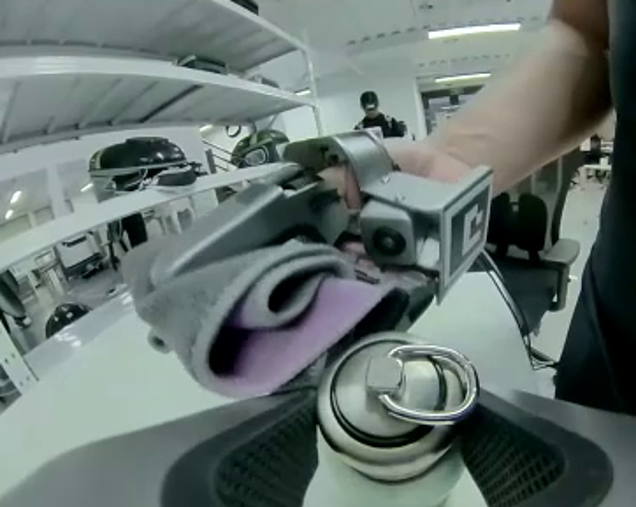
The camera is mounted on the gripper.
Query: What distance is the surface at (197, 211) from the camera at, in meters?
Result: 4.207 meters
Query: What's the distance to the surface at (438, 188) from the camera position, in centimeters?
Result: 11.7 centimeters
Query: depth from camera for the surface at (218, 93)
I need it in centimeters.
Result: 117.3 centimeters
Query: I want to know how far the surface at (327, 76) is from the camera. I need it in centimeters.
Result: 478.4 centimeters
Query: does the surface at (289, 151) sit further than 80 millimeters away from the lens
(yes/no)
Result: yes
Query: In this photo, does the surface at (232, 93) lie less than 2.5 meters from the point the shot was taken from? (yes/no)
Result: yes
